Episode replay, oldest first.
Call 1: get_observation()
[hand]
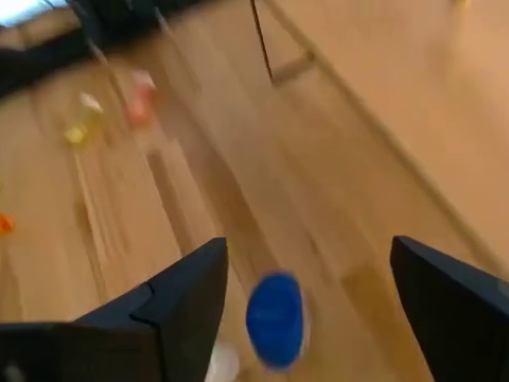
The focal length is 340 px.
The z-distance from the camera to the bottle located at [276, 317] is 23.9 cm.
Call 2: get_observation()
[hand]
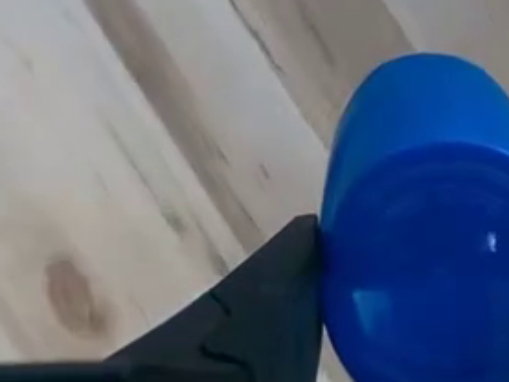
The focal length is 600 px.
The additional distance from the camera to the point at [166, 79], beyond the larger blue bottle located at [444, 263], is 13.1 cm.
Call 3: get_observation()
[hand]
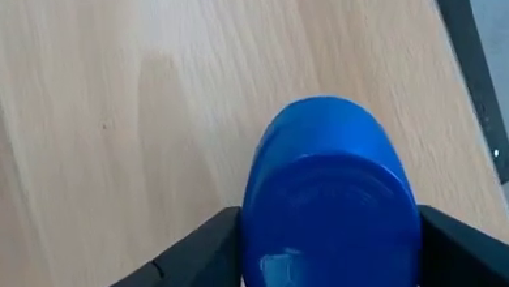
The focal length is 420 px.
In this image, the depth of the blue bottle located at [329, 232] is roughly 8.6 cm.
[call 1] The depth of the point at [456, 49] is 23.0 cm.
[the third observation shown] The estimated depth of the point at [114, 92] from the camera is 19.0 cm.
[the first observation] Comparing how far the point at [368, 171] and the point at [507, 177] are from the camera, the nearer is the point at [507, 177].
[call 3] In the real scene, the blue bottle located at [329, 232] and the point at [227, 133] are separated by 10.4 cm, point to point.
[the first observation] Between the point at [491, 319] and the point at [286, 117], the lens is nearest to the point at [491, 319].
